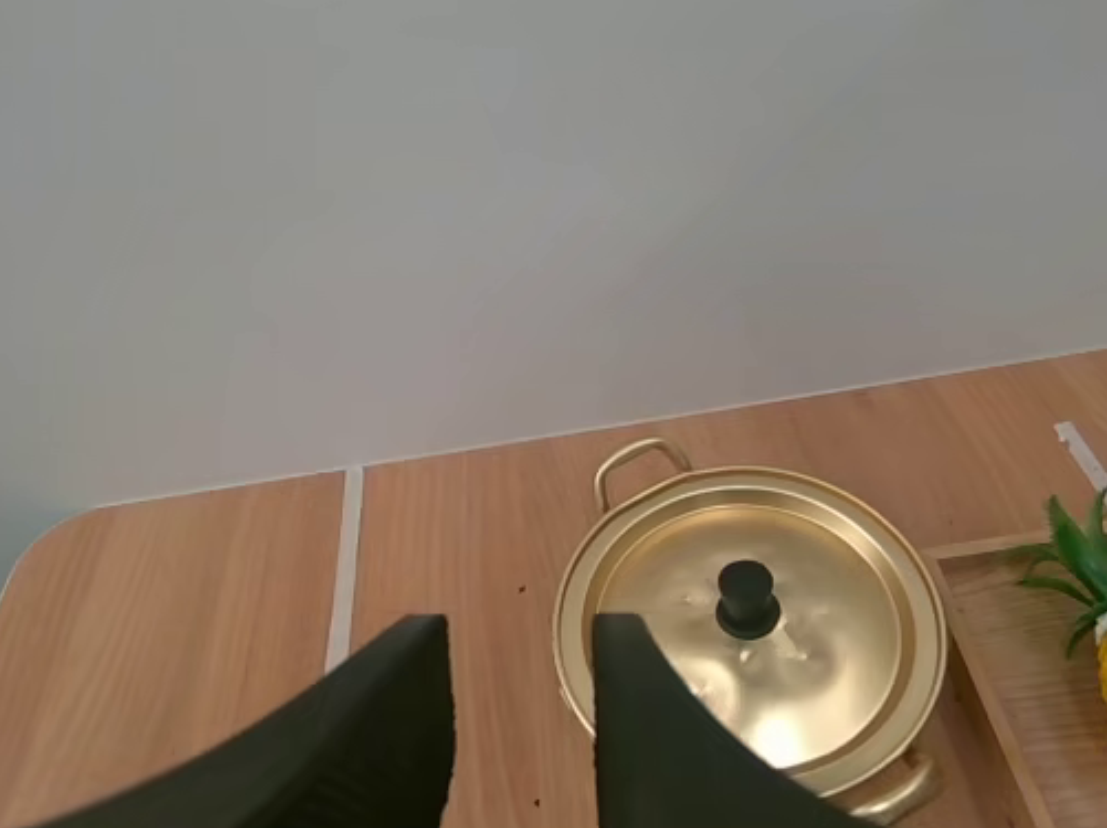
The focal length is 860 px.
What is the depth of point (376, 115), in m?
0.398
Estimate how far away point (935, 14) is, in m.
0.395
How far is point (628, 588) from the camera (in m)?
0.401
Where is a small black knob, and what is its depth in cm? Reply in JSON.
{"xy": [747, 608], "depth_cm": 35.5}
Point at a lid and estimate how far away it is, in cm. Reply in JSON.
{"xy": [792, 608], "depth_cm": 37.4}
